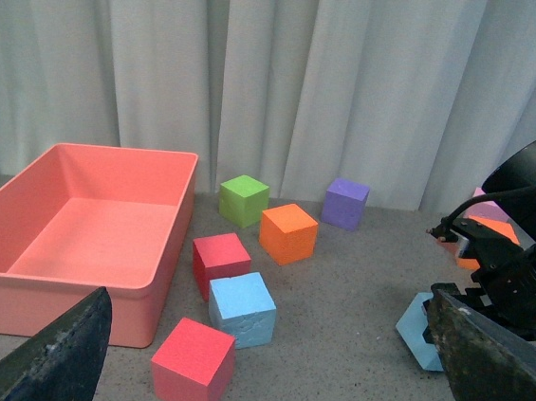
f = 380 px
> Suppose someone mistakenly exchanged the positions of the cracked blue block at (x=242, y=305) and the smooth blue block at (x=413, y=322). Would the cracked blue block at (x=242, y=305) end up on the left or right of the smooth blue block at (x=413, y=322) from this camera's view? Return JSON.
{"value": "right"}
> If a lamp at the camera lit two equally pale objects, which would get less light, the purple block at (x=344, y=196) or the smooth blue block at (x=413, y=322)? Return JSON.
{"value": "the purple block"}
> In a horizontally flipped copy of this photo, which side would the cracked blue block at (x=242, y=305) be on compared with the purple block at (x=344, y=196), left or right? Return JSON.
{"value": "right"}
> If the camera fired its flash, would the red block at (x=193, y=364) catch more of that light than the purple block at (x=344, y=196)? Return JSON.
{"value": "yes"}
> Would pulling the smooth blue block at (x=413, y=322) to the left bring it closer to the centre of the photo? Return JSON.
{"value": "yes"}
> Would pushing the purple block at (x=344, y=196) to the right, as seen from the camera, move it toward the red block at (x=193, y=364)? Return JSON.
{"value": "no"}
